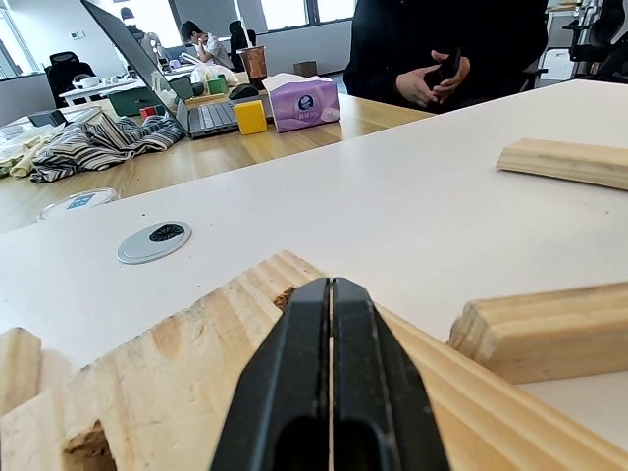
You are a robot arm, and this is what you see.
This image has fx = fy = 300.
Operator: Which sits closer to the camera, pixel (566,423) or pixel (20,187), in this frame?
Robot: pixel (566,423)
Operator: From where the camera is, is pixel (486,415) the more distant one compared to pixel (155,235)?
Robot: No
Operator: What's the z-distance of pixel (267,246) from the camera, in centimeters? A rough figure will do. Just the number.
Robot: 23
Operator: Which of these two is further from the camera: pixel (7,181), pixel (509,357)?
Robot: pixel (7,181)
